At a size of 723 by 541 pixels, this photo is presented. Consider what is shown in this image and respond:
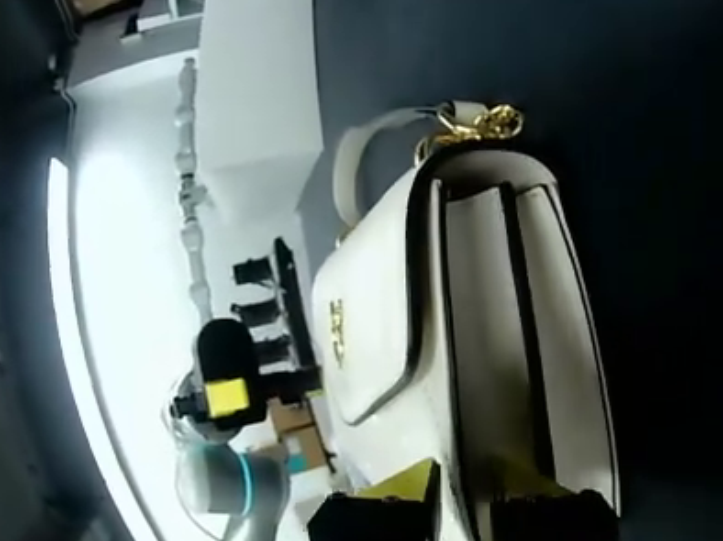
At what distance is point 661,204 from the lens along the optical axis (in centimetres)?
7.3

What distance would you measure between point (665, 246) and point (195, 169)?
7.276 feet

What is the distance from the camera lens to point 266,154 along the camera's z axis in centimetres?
41.6

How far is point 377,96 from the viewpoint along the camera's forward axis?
0.251 metres

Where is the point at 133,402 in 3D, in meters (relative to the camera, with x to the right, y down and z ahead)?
(-1.581, 0.786, 2.168)

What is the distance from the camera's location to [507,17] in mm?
114

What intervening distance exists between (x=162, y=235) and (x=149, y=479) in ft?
5.507

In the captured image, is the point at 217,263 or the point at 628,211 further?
the point at 217,263

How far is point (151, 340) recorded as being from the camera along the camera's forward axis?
215.1 centimetres

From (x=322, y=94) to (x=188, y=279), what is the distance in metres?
2.006

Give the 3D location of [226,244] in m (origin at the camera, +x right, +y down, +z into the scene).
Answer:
(-0.831, -0.167, 2.279)

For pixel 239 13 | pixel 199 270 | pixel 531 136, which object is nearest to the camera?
pixel 531 136

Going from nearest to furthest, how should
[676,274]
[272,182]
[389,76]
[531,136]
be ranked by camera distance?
[676,274]
[531,136]
[389,76]
[272,182]

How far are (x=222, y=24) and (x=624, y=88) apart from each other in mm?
483

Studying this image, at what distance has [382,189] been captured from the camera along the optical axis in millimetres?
262

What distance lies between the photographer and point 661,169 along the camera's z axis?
2.81 inches

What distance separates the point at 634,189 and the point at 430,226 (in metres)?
0.057

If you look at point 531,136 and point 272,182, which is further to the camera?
point 272,182

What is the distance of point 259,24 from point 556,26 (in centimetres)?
43.5

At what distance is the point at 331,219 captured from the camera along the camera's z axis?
44.1 centimetres

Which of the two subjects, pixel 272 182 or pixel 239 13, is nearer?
pixel 239 13

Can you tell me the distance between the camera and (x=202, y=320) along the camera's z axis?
75.10 inches

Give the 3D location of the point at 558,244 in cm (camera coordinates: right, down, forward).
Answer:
(5.9, -0.9, 10.6)
